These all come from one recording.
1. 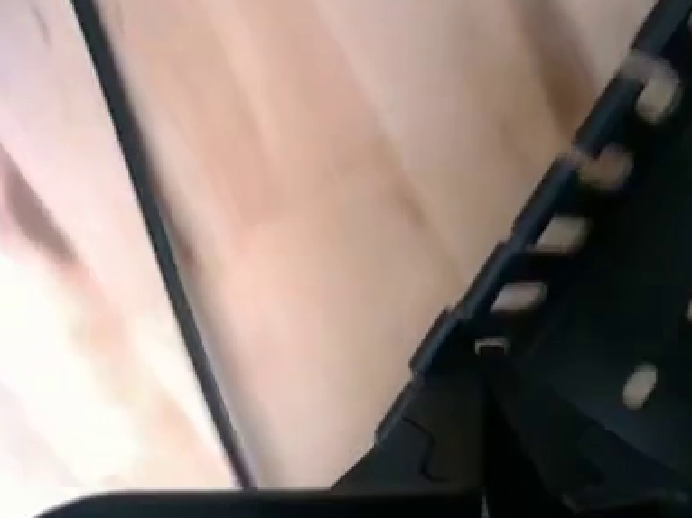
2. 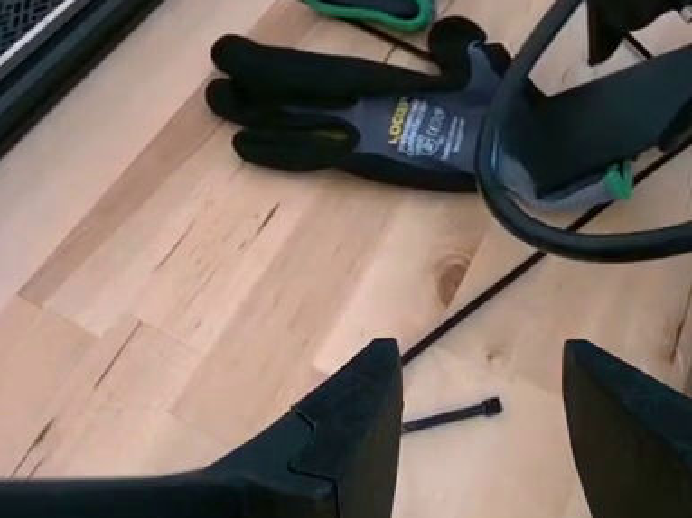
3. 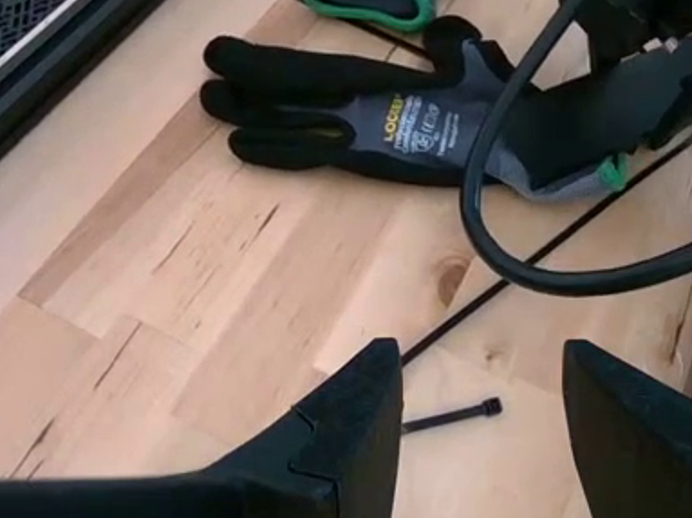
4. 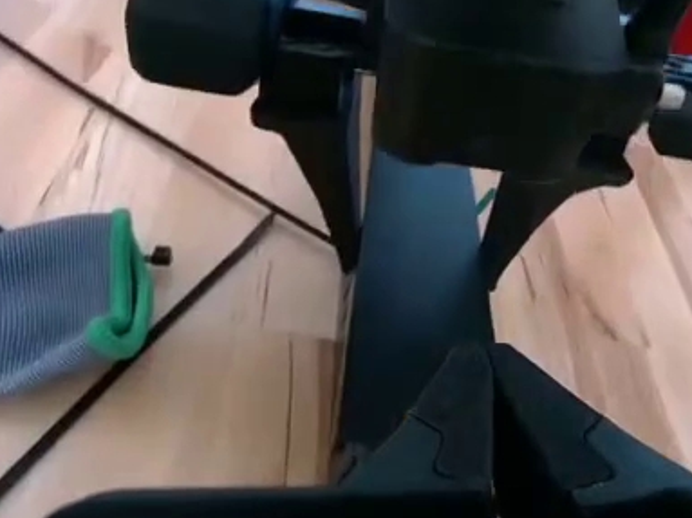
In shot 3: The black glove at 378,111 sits 31.9 centimetres from the camera.
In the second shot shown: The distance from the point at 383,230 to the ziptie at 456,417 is 10.2 centimetres.
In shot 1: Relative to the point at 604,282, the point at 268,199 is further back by 2.2 centimetres.
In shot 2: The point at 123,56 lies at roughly 34.5 centimetres from the camera.
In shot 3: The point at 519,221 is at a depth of 30.9 centimetres.
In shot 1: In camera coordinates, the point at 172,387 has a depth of 16.7 centimetres.
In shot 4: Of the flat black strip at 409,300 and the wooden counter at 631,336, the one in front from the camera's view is the flat black strip.
